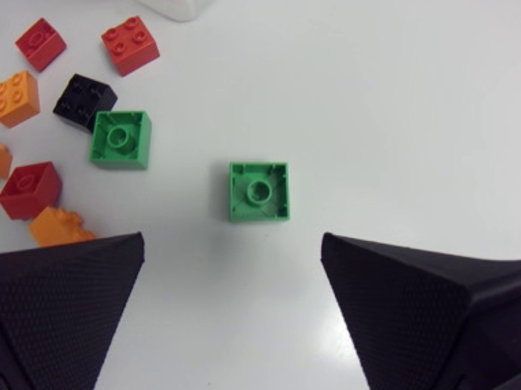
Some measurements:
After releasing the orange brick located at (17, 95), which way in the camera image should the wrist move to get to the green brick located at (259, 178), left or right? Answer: Right
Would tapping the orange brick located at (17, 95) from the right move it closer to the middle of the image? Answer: No
